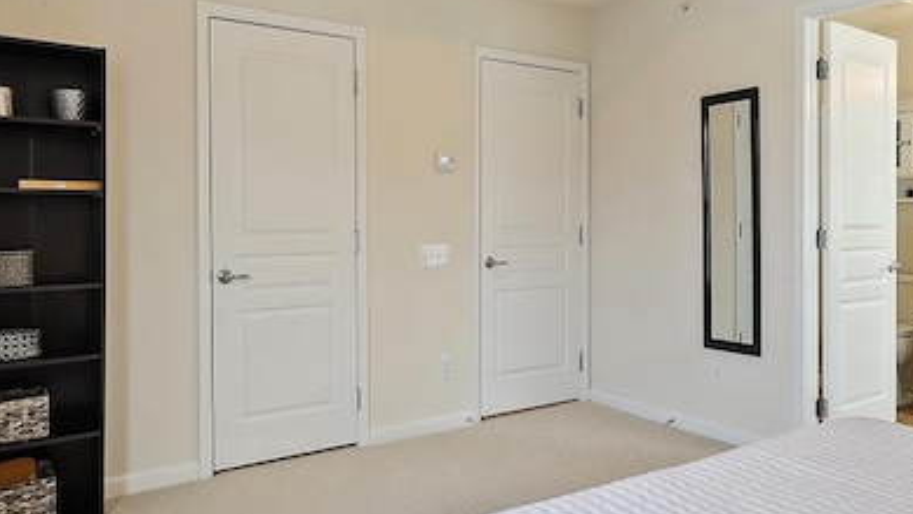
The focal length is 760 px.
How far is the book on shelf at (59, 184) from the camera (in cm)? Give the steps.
Edges: (17, 184), (102, 185)
True span ≈ 33.7 cm
Span in pixels = √((102 - 17)² + (185 - 184)²) = 85 px
Distance from the camera = focal length · true span / span in pixels = 760 · 33.7 / 85 = 301.3 cm
